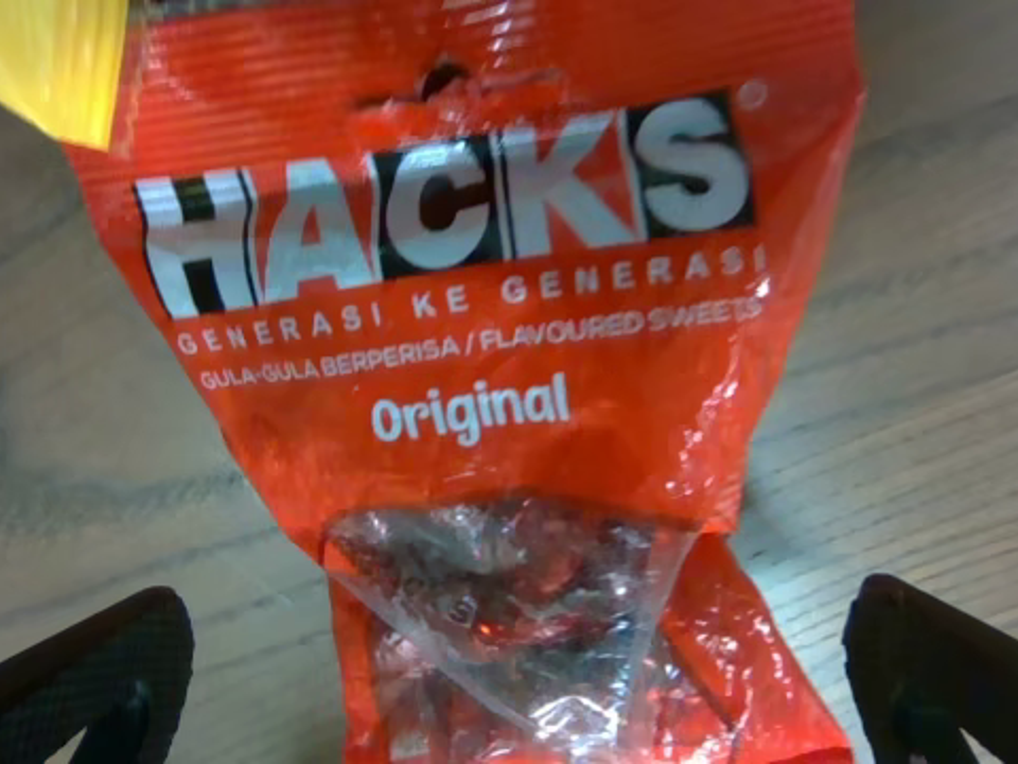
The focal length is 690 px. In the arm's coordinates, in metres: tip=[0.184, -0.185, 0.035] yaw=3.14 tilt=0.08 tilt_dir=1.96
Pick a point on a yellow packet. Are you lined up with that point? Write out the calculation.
Yellow packet: at (32, 49)
Spot straight below the gripper: (505, 551)
Gap right in the picture ≈ -0.055 m
Gap up in the picture ≈ 0.071 m
Picture right, in the arm's axes = (cos(yaw), sin(yaw)) = (cos(3.14), sin(3.14)) = (-1.000, 0.002)
Picture up, in the arm's axes = (-sin(yaw), cos(yaw)) = (-0.002, -1.000)
Move = gap right * picture right + gap up * picture up = -0.055 * (-1.000, 0.002) + 0.071 * (-0.002, -1.000) = (0.055, -0.071) m
Goal = tip + move = (0.184, -0.185) + (0.055, -0.071) = (0.239, -0.256) m
Distance to move = sqrt(0.055^2 + (-0.071)^2) = 0.090 m
Lined up (within 0.02 m)? 0.090 >= 0.02, so no
